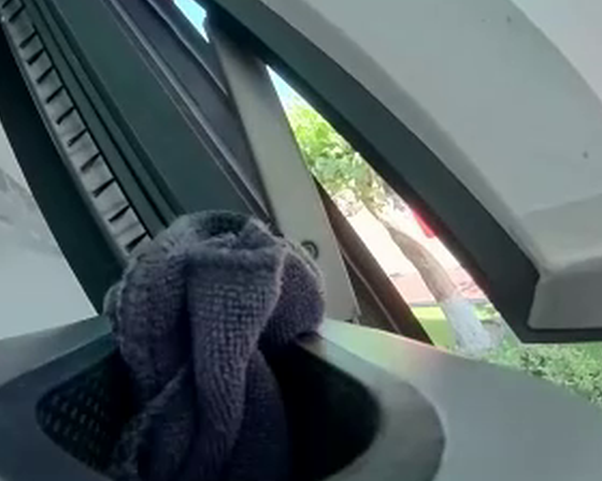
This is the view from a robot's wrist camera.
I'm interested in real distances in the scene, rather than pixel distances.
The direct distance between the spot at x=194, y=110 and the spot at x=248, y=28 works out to 62mm.
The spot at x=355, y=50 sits 179mm from the camera.
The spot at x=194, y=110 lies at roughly 185mm from the camera.
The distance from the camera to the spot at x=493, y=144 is 178mm.
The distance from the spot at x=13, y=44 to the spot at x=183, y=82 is 111mm.
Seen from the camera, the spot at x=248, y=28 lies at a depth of 155mm.
